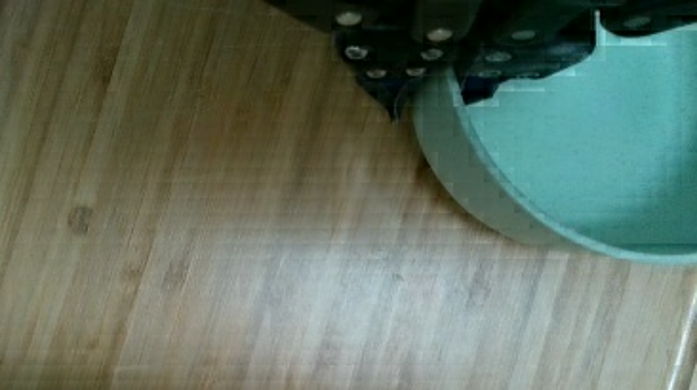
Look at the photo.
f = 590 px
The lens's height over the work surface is 204 mm.
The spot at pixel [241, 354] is 0 mm above the work surface.
